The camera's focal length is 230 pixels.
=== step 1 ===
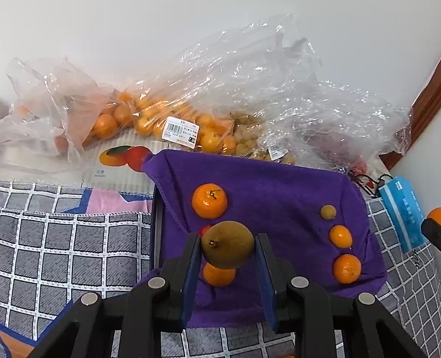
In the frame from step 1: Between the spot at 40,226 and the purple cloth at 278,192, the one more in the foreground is the spot at 40,226.
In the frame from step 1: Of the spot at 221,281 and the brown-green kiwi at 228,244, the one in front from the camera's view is the brown-green kiwi at 228,244.
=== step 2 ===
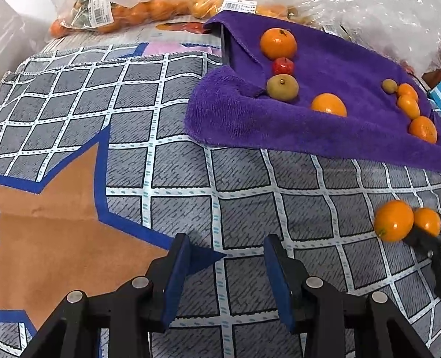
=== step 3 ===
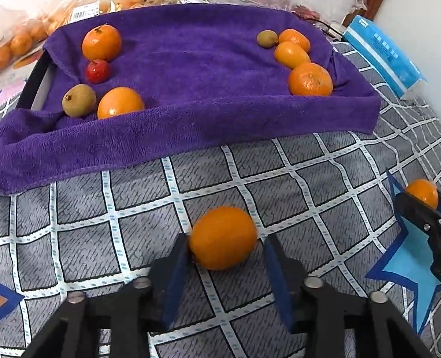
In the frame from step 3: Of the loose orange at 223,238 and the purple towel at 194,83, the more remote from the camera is the purple towel.
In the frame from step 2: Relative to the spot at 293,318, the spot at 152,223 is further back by 5.9 cm.
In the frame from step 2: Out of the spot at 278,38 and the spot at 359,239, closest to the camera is the spot at 359,239.
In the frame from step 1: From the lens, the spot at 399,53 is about 34.1 cm away.
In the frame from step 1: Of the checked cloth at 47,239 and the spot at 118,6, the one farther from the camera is the spot at 118,6.
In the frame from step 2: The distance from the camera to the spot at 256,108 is 13.7 cm.
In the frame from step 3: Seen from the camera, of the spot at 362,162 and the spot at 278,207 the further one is the spot at 362,162.
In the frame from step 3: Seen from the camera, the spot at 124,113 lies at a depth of 11.7 cm.
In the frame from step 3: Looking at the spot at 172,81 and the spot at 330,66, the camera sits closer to the spot at 172,81.
